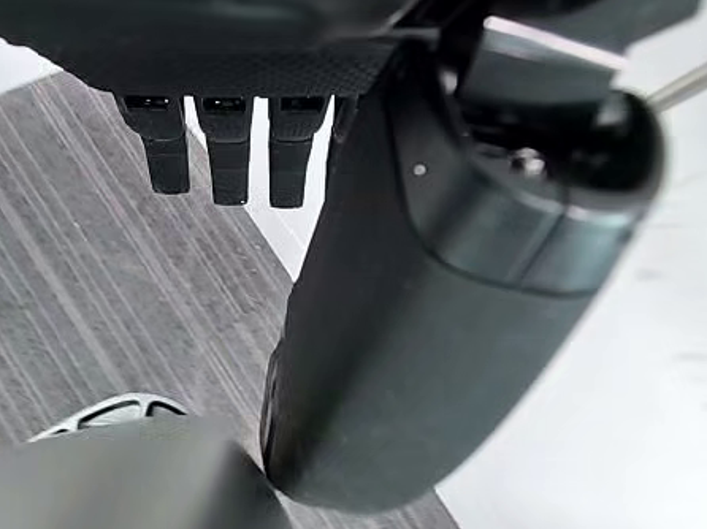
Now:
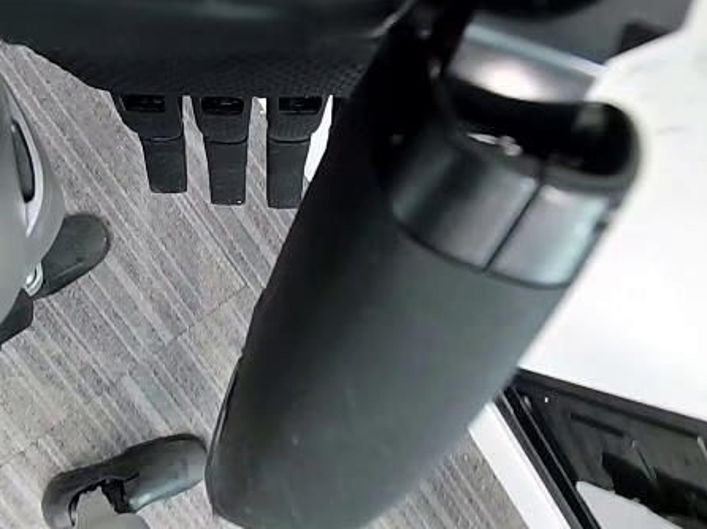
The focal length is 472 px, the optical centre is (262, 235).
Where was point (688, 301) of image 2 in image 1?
out of view
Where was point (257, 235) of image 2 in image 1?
hidden
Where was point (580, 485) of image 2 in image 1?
out of view
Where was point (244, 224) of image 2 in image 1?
hidden
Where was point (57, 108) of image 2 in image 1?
[124, 307]
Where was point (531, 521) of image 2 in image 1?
out of view
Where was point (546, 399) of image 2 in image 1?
out of view
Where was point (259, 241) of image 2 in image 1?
hidden
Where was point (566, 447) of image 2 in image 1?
out of view
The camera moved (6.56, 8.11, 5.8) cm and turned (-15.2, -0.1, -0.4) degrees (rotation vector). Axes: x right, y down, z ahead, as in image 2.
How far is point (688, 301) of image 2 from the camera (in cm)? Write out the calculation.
In image 1: out of view, so can't triangulate
Depth: about 28.3 cm
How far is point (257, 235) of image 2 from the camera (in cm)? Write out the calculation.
In image 1: hidden, so can't triangulate
Depth: about 64.1 cm
